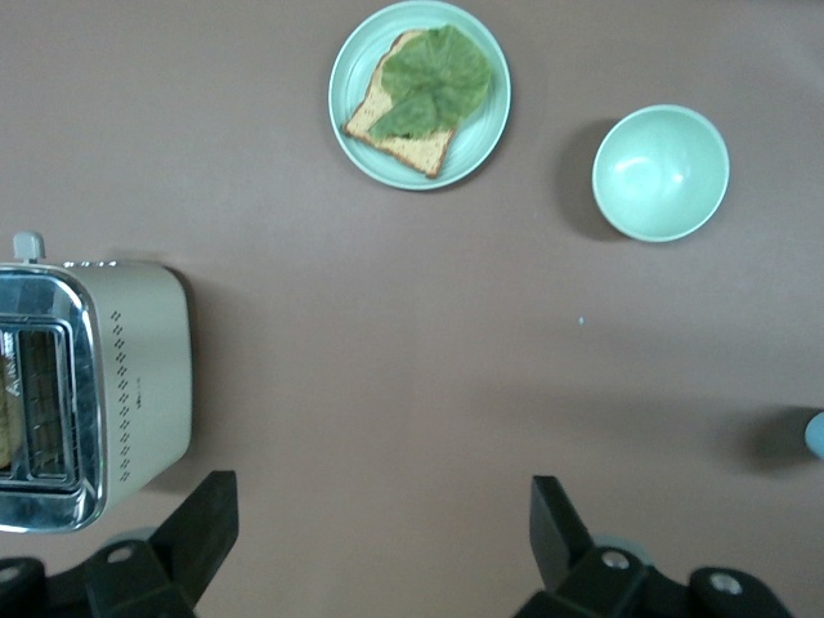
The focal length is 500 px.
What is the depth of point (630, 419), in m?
0.586
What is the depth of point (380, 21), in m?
0.545
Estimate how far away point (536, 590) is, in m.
0.616
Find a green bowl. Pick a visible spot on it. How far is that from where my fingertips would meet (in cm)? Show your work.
Where the fingertips would meet: at (384, 503), depth ≈ 16.4 cm
Green bowl: at (661, 173), depth ≈ 54.1 cm
Forward = object depth − fingertip depth = 54.1 − 16.4 = 37.7 cm
Right of the fingertips ≈ 27.8 cm
Down from the fingertips ≈ -21.6 cm
Distance = √(forward² + right² + down²) = √(37.7² + 27.8² + (-21.6)²) = 51.6 cm
